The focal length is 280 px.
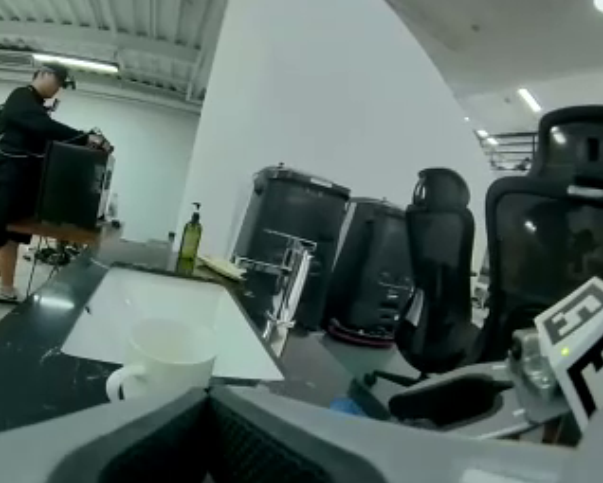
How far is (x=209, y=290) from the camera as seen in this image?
674 millimetres

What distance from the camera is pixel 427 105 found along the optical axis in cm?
299.4

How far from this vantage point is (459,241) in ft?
3.638

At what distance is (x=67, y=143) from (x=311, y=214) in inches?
58.38

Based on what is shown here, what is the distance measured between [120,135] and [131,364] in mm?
4481

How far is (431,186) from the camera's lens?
126.7 cm

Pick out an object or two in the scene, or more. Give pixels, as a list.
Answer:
- mug (165, 357)

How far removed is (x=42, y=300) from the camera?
0.304m

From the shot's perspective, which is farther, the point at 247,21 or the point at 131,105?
the point at 131,105

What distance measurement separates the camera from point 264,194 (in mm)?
1674

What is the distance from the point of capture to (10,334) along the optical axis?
0.204m

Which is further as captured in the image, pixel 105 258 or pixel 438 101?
pixel 438 101

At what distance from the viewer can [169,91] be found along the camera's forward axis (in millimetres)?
3781

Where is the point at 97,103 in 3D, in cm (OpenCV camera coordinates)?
(-286.1, -215.2, 327.7)

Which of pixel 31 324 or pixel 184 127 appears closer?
pixel 31 324

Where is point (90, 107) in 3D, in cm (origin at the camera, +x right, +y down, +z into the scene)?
(-296.0, -209.0, 322.2)

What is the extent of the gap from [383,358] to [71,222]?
2.247 meters

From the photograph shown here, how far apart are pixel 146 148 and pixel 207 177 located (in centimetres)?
317.7
